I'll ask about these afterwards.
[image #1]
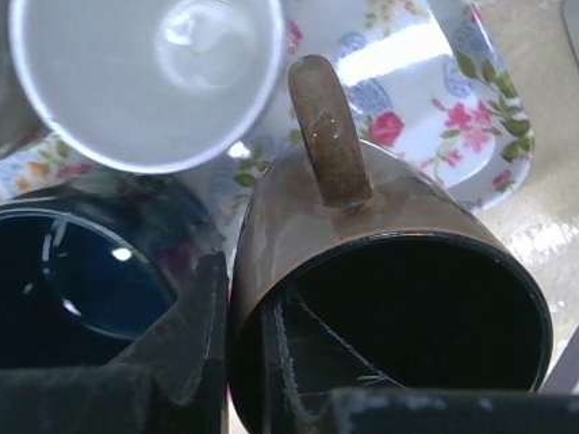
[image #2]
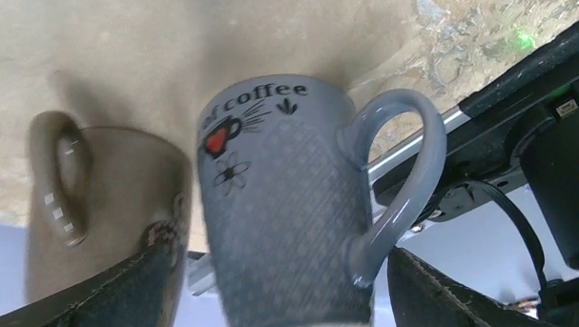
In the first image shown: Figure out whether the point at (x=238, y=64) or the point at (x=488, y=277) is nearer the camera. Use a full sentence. Weighing the point at (x=488, y=277) against the point at (x=238, y=64) for camera distance, the nearer is the point at (x=488, y=277).
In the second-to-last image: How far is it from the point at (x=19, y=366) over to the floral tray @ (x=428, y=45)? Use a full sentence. Taking depth into account, the point at (x=19, y=366) and the floral tray @ (x=428, y=45) are 19.3 centimetres apart.
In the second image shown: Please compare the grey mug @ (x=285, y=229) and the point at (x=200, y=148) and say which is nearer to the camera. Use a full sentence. Of the grey mug @ (x=285, y=229) and the point at (x=200, y=148), the lower depth value goes to the grey mug @ (x=285, y=229).
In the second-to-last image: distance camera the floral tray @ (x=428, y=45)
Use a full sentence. Looking through the camera, the floral tray @ (x=428, y=45) is about 22.4 centimetres away.
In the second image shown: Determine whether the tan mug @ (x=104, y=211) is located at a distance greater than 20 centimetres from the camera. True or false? False.
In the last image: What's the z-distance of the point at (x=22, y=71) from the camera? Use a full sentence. The estimated depth of the point at (x=22, y=71) from the camera is 13.6 centimetres.
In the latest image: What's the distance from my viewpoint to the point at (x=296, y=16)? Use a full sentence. The point at (x=296, y=16) sits 13.1 centimetres from the camera.
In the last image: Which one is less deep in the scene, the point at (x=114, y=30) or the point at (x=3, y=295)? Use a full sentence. Of the two, the point at (x=114, y=30) and the point at (x=3, y=295), the one nearest the camera is the point at (x=114, y=30).
